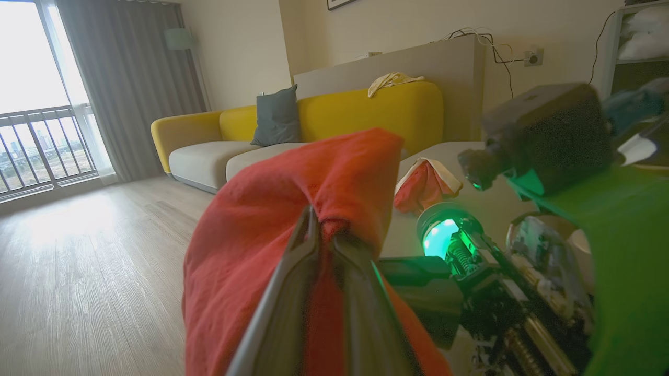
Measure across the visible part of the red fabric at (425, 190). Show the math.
Real size ≈ 10.9 cm
Opposite edges: (403, 212), (440, 177)
Size in the image = √((440 - 403)² + (212 - 177)²) = 51 px
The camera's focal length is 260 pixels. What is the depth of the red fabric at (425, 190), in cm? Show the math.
Distance from the camera = focal length × real size / size in the image = 260 × 10.9 / 51 = 55.6 cm
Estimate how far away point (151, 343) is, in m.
0.765
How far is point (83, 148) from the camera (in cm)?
274.9
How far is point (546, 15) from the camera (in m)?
1.186
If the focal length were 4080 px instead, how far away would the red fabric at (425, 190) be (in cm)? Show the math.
Distance from the camera = focal length × real size / size in the image = 4080 × 10.9 / 51 = 872.0 cm
